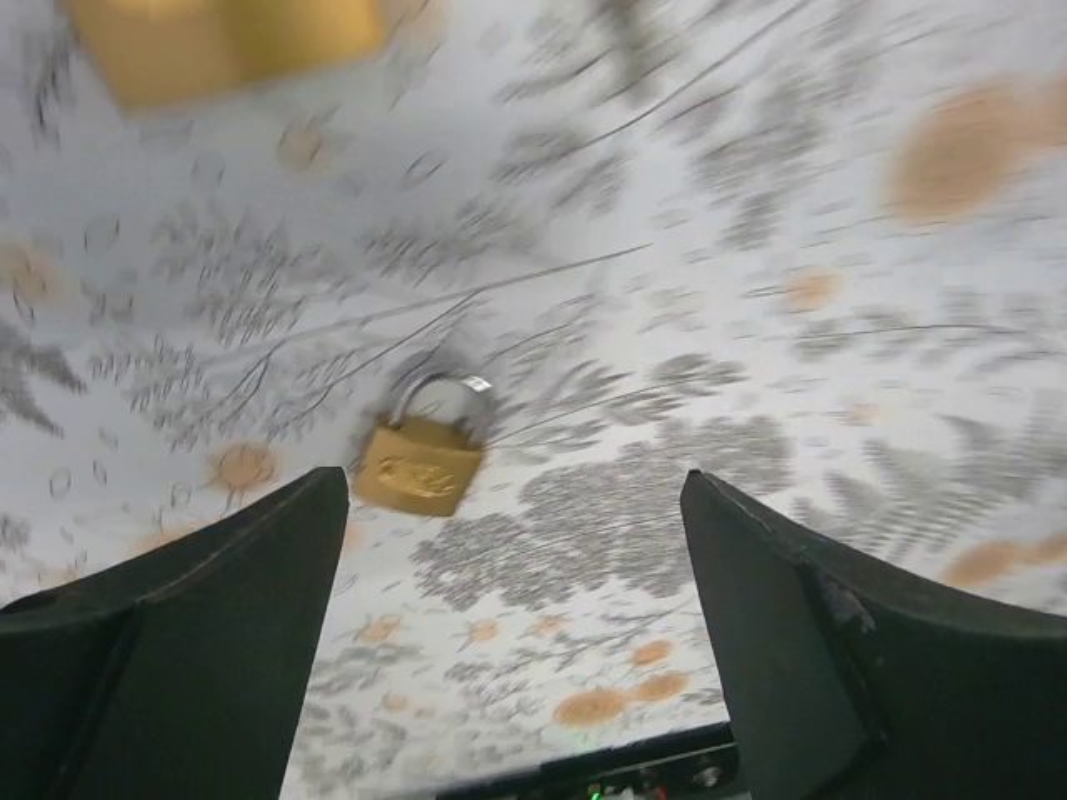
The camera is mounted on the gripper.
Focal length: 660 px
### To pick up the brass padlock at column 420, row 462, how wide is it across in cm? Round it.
3 centimetres

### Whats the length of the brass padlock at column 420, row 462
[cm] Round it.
5 centimetres

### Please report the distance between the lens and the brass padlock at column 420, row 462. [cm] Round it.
21 centimetres

